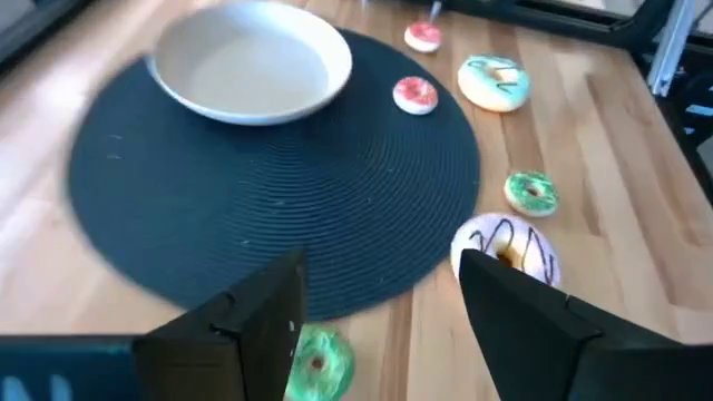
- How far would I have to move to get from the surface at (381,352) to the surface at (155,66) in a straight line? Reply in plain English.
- Approximately 12.7 inches.
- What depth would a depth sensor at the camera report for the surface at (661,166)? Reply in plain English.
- I'd say 16.2 inches.
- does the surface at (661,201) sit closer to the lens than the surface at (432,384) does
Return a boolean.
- false
